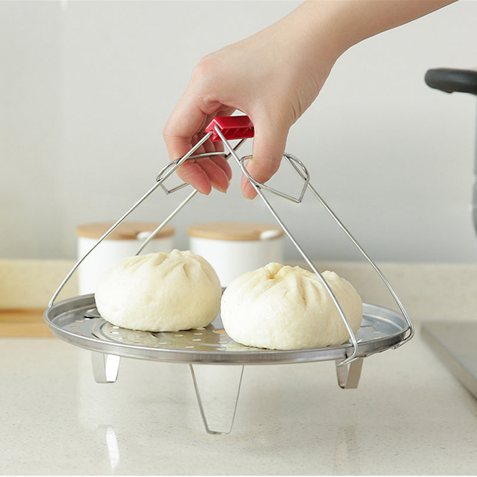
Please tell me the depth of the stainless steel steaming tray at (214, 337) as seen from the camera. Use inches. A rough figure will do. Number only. 26
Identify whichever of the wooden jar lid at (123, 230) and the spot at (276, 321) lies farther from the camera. wooden jar lid at (123, 230)
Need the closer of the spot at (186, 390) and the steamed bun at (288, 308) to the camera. steamed bun at (288, 308)
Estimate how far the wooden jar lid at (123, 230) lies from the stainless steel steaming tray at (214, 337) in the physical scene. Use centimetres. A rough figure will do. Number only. 35
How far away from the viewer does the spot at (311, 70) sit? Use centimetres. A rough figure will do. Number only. 64
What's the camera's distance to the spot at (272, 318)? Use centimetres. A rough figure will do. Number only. 61
